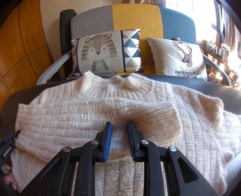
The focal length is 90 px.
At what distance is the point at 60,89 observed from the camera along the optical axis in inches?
8.01

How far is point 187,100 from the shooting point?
0.157m

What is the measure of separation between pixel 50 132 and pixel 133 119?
150 millimetres

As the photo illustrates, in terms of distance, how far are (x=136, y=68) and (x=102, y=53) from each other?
9.96 inches

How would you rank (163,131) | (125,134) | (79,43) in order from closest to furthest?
(163,131), (125,134), (79,43)

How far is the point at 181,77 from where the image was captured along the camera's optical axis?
0.791 ft

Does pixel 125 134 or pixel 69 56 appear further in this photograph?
pixel 69 56

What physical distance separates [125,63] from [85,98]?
1.643ft

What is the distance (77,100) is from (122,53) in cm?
51.4

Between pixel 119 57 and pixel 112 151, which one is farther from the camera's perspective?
pixel 119 57

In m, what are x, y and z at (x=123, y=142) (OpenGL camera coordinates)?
(0.004, -0.057, -0.111)

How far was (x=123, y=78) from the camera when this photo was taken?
0.670ft

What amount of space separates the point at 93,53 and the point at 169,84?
547 mm

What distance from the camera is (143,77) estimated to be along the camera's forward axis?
0.633 feet

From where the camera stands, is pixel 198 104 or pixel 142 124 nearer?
pixel 142 124

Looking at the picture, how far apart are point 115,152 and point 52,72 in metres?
0.640

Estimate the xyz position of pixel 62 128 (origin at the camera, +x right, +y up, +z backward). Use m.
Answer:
(-0.102, -0.052, -0.133)

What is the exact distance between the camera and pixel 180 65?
53.3cm

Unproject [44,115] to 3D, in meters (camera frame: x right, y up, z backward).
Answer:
(-0.171, -0.038, -0.154)

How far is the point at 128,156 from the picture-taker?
98 millimetres

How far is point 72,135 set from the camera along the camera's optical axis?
0.123m

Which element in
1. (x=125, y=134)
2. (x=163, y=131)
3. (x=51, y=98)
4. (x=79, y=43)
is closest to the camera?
(x=163, y=131)

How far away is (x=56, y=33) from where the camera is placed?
68.5 centimetres
